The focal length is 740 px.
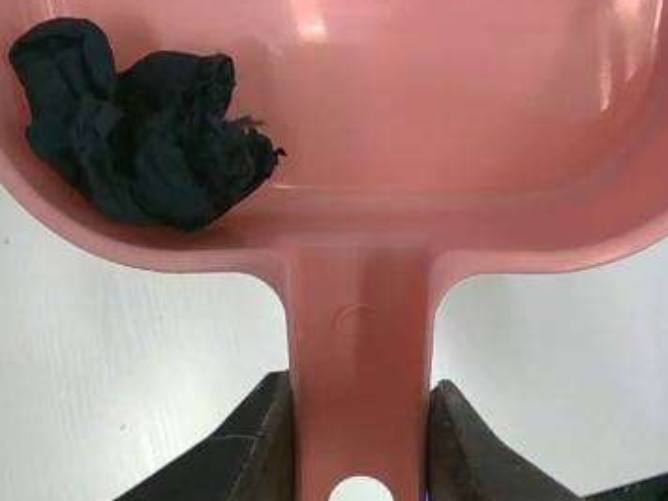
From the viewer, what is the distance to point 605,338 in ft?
1.78

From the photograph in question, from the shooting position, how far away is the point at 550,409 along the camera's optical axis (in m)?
0.53

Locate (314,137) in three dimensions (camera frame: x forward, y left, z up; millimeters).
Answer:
(152, 4, 23)

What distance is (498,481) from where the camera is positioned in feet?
0.29

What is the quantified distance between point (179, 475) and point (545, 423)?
0.48m

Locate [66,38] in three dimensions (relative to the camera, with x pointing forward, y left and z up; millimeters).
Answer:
(138, 49, 39)

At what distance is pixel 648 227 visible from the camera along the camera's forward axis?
4.88 inches

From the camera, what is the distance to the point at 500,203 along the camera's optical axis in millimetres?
147

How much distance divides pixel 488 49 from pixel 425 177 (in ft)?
0.09

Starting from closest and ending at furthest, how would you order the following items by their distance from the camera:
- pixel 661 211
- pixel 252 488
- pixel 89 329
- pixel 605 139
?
pixel 252 488 < pixel 661 211 < pixel 605 139 < pixel 89 329

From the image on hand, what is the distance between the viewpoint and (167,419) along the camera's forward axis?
0.46 meters

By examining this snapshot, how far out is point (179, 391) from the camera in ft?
1.52

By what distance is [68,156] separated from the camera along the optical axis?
0.443 feet

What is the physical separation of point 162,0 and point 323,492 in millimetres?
99

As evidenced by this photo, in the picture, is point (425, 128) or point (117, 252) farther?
point (425, 128)

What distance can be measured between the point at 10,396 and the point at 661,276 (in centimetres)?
46.6

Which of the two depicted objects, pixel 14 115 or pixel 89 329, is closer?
pixel 14 115

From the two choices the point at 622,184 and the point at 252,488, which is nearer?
the point at 252,488

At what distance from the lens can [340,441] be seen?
0.13 m

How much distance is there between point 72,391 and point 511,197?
36.9 centimetres

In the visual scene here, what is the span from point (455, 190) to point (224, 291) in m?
0.33

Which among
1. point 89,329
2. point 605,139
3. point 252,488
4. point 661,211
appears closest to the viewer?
point 252,488

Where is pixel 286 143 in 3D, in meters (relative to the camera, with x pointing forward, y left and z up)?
(0.153, 0.010, 0.022)
